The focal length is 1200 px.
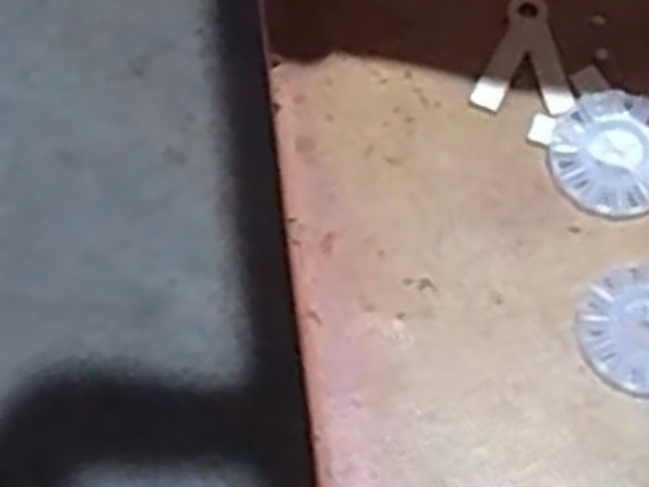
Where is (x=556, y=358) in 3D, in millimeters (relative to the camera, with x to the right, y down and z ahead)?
(68, 34, 351)

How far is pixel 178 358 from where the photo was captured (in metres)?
1.102

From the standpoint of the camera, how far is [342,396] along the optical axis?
34.7 centimetres

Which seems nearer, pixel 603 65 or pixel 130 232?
pixel 603 65

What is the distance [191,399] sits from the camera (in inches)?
43.48

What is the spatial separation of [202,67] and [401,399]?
2.931ft

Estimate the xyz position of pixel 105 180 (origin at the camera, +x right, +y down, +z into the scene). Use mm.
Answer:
(-210, -61, 1152)

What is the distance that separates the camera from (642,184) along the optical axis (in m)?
0.367

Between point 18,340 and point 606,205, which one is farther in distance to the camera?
point 18,340

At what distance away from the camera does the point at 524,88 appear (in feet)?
1.256

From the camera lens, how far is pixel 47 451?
42.84 inches

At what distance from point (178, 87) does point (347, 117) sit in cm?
83.2

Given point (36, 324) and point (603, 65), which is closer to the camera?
point (603, 65)

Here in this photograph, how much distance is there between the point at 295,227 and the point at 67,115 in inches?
33.92

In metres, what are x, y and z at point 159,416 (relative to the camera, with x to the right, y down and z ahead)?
(-0.151, 0.157, 1.103)

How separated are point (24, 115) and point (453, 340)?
2.991 feet

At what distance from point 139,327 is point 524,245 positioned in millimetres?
778

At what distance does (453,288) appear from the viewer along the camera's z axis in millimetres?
359

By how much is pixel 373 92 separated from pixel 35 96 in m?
0.871

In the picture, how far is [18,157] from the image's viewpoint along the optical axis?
3.836 feet

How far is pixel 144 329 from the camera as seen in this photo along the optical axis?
3.623ft
